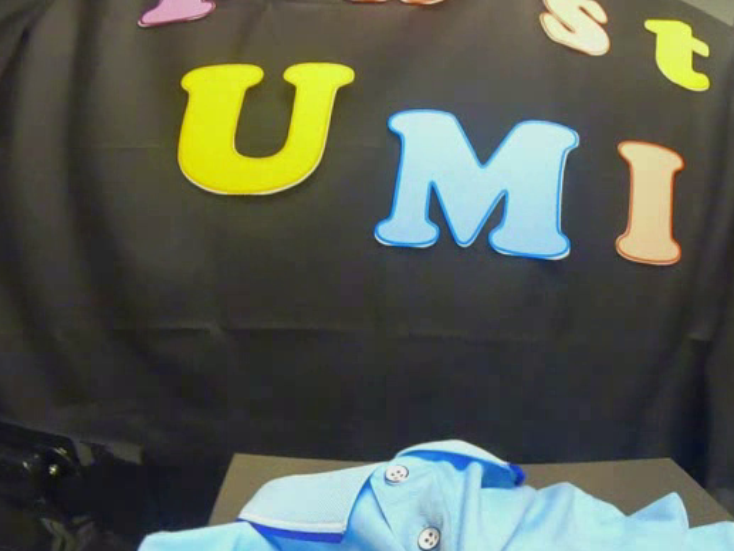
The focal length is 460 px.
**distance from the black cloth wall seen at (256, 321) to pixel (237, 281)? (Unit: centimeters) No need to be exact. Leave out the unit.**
9

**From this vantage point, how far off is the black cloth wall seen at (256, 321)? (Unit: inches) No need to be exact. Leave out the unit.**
33

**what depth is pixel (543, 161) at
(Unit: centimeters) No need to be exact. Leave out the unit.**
83

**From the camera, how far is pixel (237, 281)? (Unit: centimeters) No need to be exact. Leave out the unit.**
82

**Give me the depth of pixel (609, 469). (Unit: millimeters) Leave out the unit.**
316

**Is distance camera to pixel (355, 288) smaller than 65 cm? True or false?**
false

